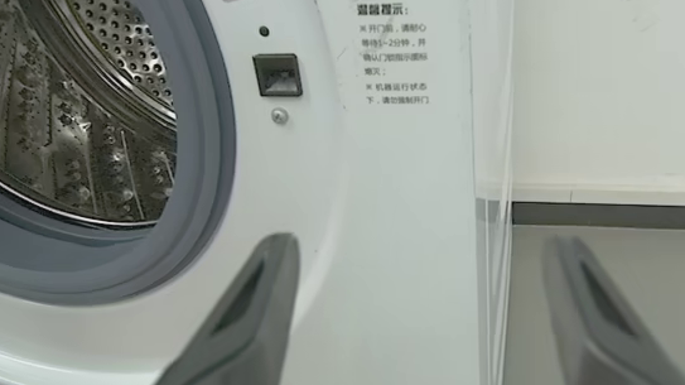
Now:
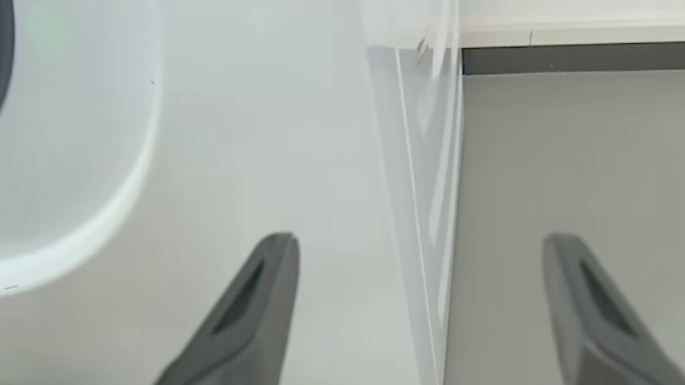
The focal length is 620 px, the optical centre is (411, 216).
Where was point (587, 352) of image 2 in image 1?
on the gripper
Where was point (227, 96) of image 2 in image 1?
[375, 269]
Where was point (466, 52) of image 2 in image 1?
[515, 205]
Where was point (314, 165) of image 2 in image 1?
[428, 320]
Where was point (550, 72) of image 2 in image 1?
[589, 227]
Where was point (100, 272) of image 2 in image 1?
hidden
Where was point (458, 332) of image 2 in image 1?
out of view
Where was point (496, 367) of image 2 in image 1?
out of view
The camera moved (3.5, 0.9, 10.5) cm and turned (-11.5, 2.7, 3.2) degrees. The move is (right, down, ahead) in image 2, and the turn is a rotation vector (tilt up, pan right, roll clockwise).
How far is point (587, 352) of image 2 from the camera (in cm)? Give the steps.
Same point in image 1: it moves with the camera, so can't triangulate
Estimated depth ≈ 8.8 cm
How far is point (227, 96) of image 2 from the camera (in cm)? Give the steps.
Same point in image 1: (375, 269)
Lens distortion: small
With the camera's turn undone = (375, 269) rotated by (11.5, -2.7, -3.2) degrees = (345, 147)
Parallax in x = 345 − 227 = 118 px
Pixels from centre = 345 − 411 = -66 px
Depth = (focal length × move right − pixels from centre × move ahead) ÷ parallax = (620 × 3.5 − (-66) × 10.5) ÷ 118 = (2170 − (-693)) ÷ 118 = 2863 ÷ 118 = 24.3 cm
